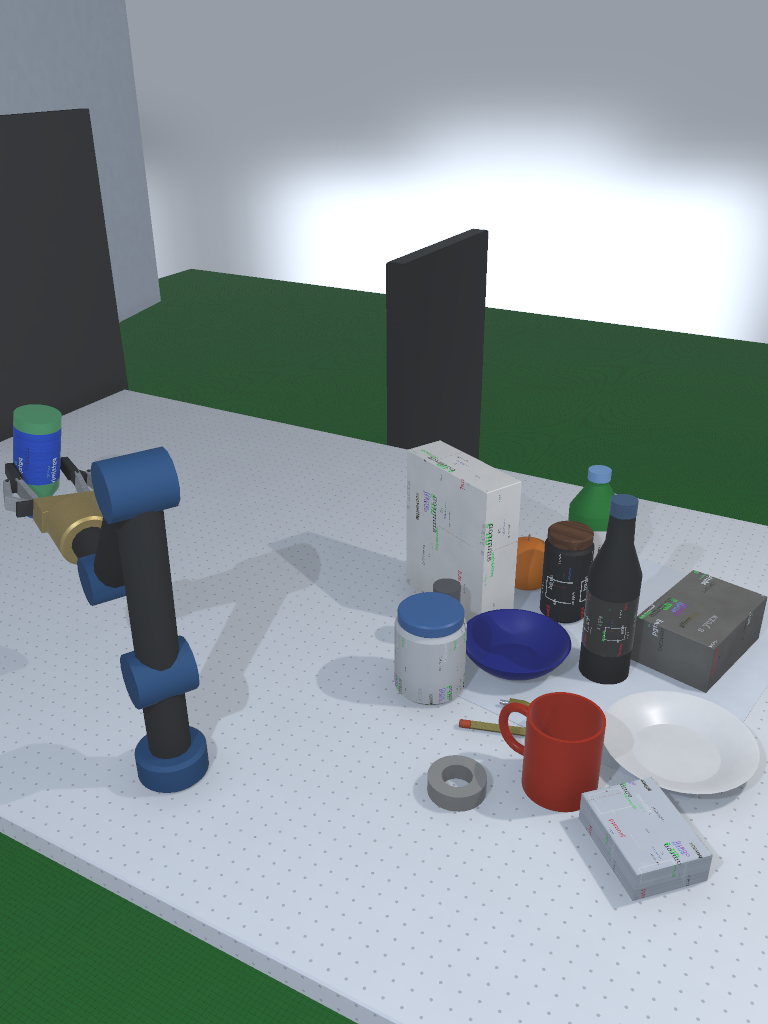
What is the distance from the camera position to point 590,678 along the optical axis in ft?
3.614

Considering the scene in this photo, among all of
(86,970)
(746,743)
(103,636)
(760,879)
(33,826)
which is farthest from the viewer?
(86,970)

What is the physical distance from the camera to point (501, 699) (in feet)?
3.519

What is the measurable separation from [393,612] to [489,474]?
9.39 inches

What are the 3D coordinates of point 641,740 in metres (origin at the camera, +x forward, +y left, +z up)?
(1.002, -0.280, -0.249)

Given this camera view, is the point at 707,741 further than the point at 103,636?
No

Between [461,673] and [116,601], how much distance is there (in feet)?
1.662

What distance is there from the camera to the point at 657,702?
104.0cm

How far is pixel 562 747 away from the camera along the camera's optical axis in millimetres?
880

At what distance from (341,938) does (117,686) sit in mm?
449

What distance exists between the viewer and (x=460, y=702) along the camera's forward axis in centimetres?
107.0

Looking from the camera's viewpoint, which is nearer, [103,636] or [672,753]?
[672,753]

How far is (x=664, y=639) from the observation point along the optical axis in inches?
43.06

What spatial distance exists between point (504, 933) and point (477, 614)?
0.450m

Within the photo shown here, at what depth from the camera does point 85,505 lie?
43.05 inches

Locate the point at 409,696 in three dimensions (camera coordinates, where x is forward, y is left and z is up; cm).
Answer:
(106.2, -2.9, -21.3)

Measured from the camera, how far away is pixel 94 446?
5.759 feet

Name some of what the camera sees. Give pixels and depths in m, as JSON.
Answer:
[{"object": "jar", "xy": [566, 571], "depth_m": 1.169}, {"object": "box", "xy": [462, 526], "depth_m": 1.153}]
